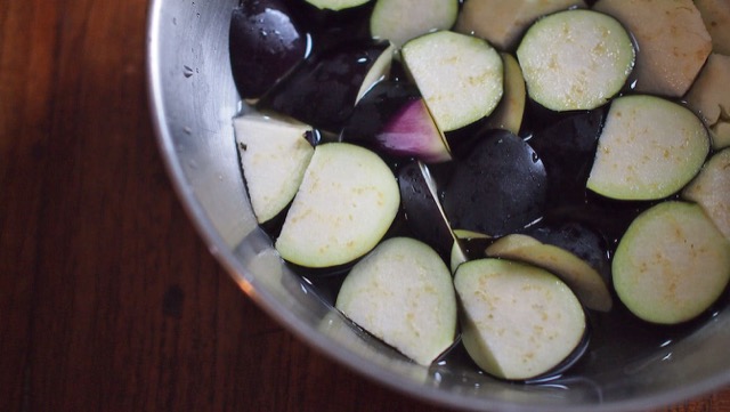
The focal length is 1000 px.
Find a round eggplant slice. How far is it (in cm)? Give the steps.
Position in the image: (517, 317)
Edge pixels: (454, 276), (572, 354)
Span in pixels = sqrt((572 - 454)**2 + (354 - 276)**2) = 141 px
Physical span ~ 5.8 cm
Distance = focal length * physical span / span in pixels = 1000 * 5.8 / 141 = 41.1 cm
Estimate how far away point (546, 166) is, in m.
0.435
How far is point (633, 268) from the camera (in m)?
0.421
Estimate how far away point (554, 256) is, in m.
0.420
